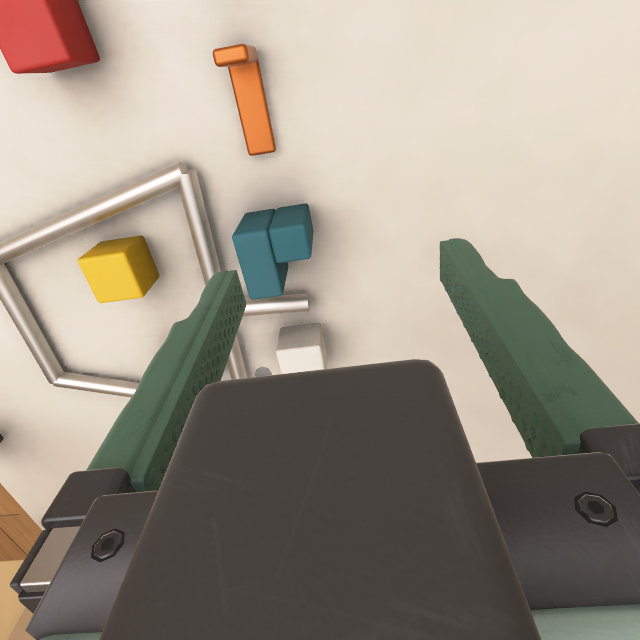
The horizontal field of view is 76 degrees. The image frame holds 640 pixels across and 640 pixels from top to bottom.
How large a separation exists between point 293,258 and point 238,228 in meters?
0.034

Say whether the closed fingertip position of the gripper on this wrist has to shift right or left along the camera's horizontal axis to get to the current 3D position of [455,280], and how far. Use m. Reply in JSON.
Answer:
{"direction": "right", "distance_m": 0.038}

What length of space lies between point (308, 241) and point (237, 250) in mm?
38

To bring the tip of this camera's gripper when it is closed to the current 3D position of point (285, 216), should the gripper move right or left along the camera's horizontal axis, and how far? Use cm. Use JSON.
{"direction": "left", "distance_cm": 2.7}

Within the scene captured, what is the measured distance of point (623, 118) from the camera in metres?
0.218

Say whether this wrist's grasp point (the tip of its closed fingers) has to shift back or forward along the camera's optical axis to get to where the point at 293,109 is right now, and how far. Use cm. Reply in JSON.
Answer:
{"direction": "forward", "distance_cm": 5.1}

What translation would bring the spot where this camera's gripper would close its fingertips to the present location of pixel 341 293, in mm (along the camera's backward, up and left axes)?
(-109, -1, -7)

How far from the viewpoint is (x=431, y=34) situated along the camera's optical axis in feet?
0.656

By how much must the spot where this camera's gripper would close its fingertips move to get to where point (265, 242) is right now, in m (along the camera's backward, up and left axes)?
(-0.049, 0.022, 0.036)

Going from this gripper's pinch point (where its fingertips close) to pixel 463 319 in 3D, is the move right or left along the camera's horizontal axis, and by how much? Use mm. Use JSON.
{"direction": "right", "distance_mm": 41}

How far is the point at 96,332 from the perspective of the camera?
11.72 inches

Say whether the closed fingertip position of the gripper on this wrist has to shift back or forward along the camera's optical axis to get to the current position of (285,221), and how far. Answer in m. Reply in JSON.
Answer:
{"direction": "forward", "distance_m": 0.052}

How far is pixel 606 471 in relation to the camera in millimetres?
57

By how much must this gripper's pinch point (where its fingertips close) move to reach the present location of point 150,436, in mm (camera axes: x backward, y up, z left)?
(75, -45, 46)

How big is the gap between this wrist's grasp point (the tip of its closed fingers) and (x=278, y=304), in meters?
0.108

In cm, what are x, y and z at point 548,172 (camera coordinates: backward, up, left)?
(-23.3, 8.4, -13.0)

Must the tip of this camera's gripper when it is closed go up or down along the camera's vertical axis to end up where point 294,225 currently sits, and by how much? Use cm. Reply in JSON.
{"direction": "up", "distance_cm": 3.0}

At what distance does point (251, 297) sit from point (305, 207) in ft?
0.199

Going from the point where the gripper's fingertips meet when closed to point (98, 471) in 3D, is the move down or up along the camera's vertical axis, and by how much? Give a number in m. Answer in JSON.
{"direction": "down", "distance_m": 0.049}

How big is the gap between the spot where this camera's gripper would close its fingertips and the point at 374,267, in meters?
0.104
